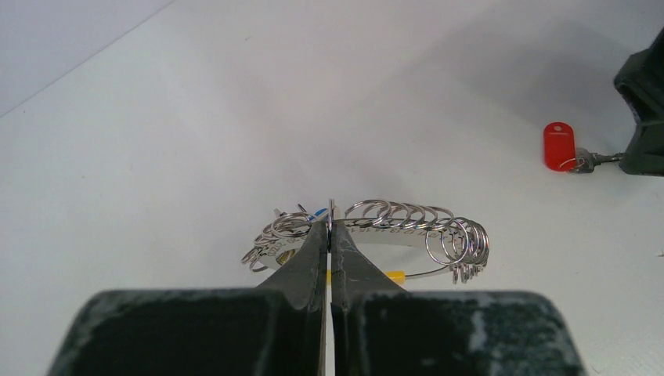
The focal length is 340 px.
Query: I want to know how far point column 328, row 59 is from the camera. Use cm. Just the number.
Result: 39
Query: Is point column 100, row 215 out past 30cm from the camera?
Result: yes
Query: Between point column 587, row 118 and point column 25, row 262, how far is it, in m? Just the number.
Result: 0.60
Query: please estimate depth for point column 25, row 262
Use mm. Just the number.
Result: 386
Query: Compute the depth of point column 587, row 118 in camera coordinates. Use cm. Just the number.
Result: 29
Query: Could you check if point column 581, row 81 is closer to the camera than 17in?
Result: yes
